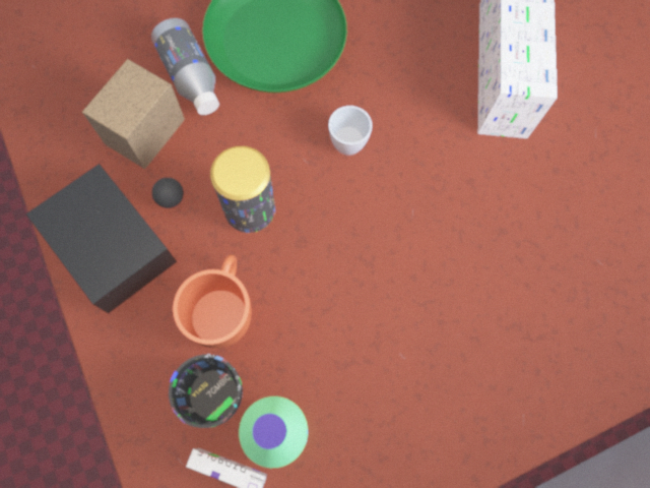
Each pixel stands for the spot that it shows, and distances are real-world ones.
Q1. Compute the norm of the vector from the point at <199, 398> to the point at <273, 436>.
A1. Approximately 21 centimetres

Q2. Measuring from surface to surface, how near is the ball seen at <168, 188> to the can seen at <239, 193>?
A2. Approximately 5 centimetres

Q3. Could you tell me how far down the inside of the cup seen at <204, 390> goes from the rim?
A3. Approximately 7 centimetres

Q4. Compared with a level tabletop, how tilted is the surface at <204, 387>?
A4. Approximately 0°

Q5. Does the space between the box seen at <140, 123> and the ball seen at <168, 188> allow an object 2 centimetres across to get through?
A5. Yes

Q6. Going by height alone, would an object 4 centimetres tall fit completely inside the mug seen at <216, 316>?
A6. Yes

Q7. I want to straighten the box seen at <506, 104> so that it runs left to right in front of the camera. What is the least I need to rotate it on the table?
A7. Approximately 85°

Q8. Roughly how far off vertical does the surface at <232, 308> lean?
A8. Approximately 90°

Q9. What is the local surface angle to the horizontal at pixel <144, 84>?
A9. Approximately 0°

